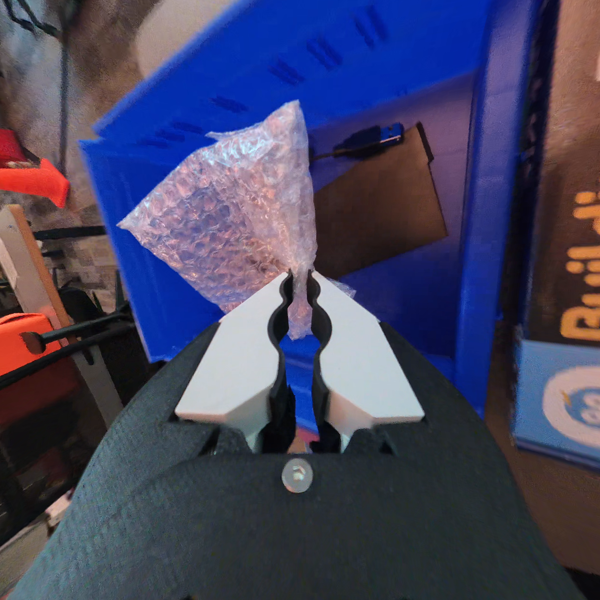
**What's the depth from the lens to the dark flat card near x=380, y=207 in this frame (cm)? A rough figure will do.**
It's roughly 19 cm from the lens.

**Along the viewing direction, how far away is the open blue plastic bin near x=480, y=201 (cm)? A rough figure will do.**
It's roughly 12 cm from the lens.

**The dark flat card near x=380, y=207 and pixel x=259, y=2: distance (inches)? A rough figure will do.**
It's about 5 in.

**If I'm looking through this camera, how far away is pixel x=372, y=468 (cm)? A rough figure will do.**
Close to 5 cm.

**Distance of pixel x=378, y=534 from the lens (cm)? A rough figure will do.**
Looks like 4 cm.

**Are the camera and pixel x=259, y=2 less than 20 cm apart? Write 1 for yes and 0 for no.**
1

